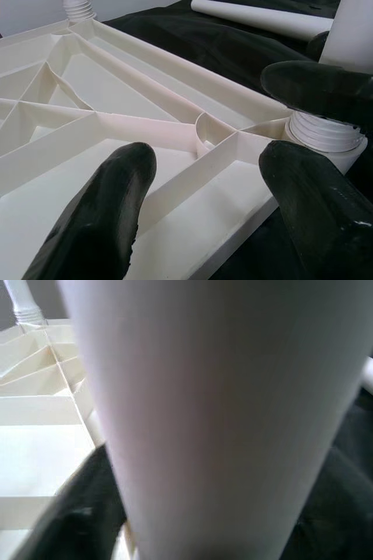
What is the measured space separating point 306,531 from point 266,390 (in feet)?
0.16

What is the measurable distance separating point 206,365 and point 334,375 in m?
0.03

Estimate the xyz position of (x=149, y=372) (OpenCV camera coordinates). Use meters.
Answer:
(-0.007, -0.008, 0.043)

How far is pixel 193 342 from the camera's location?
0.04 m

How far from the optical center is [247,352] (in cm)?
3.9

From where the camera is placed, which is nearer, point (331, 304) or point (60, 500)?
point (331, 304)

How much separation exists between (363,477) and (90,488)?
71 millimetres

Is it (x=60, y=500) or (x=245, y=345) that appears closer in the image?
(x=245, y=345)

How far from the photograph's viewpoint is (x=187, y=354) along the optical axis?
0.130 ft

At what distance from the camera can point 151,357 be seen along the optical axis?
4.1 cm

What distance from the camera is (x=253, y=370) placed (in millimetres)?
40

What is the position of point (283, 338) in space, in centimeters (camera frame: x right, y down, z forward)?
(1.6, -1.3, 3.8)

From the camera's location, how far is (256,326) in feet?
0.12

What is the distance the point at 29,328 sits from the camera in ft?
1.37

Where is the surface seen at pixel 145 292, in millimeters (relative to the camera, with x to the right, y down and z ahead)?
(-6, -19, 36)

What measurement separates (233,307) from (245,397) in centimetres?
1.5

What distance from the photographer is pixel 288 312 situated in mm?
36

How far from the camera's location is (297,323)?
3.7cm
